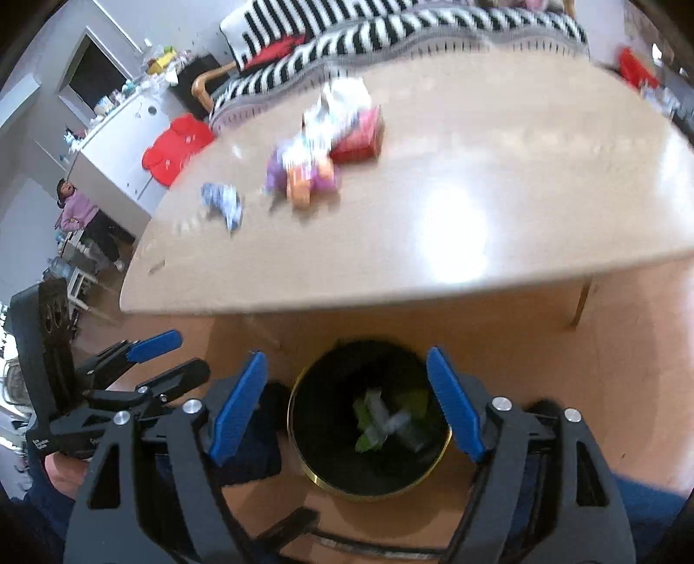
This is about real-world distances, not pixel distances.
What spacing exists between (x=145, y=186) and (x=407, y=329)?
1403 mm

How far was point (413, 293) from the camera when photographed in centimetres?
18.6

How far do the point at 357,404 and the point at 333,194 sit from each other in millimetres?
424

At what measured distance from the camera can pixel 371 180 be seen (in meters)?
0.25

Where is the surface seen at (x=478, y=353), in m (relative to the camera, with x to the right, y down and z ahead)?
(0.288, 0.152, 0.523)

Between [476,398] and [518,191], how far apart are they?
0.19 metres

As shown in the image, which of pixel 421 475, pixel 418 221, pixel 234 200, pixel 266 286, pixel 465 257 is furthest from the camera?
pixel 234 200

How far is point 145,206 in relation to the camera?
1021 millimetres

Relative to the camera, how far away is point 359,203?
244mm

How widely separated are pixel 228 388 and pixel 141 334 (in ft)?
5.22

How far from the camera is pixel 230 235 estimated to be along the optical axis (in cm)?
31.5

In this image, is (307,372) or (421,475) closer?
(421,475)

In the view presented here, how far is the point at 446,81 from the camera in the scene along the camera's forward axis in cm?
30.7

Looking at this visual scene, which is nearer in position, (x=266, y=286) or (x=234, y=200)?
(x=266, y=286)

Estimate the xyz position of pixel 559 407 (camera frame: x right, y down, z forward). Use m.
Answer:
(0.413, 0.241, 0.355)

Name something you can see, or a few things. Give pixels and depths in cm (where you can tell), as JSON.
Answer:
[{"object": "white cabinet", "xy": [126, 143]}, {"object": "red box", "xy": [359, 139], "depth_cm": 25.6}, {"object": "crumpled blue-grey paper", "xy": [223, 201], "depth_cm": 32.6}, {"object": "table leg", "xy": [581, 303]}, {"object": "person", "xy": [82, 216]}, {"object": "wooden table", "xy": [477, 242], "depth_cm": 17.8}]

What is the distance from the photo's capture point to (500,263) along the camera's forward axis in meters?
0.16

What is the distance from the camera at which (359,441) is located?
475 millimetres
